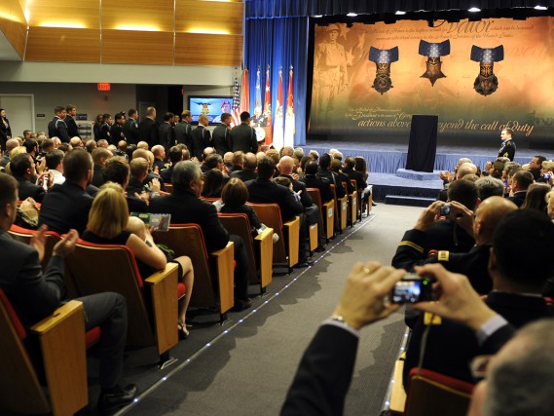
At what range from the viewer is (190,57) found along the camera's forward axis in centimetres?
1417

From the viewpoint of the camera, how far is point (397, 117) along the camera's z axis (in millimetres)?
14877

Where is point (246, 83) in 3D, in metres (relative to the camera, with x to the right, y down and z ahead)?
(-0.78, -3.21, 14.65)

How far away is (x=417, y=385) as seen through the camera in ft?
5.62

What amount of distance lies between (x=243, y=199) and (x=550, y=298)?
9.54 feet

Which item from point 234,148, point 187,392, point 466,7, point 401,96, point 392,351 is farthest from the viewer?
point 401,96

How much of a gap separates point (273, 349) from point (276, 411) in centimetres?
89

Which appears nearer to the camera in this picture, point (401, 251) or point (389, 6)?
point (401, 251)

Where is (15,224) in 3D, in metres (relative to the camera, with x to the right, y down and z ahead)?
(-1.88, 0.12, 4.10)

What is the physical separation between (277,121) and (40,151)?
7.21 m

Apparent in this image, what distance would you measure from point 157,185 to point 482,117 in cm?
1073

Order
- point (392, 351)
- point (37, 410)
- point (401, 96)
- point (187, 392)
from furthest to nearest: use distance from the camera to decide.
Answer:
point (401, 96)
point (392, 351)
point (187, 392)
point (37, 410)

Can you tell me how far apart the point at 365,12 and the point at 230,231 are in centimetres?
989

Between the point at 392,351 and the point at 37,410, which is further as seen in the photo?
the point at 392,351

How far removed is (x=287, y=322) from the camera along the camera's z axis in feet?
15.1

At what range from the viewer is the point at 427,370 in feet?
5.61

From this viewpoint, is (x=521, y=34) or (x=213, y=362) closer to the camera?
(x=213, y=362)

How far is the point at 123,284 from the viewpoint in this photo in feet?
11.2

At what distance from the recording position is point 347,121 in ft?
50.7

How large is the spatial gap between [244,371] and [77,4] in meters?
12.6

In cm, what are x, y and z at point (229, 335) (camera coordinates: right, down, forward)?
(-36, 96, 427)

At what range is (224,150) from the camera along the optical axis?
34.9 feet

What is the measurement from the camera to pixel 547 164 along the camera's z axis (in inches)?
287
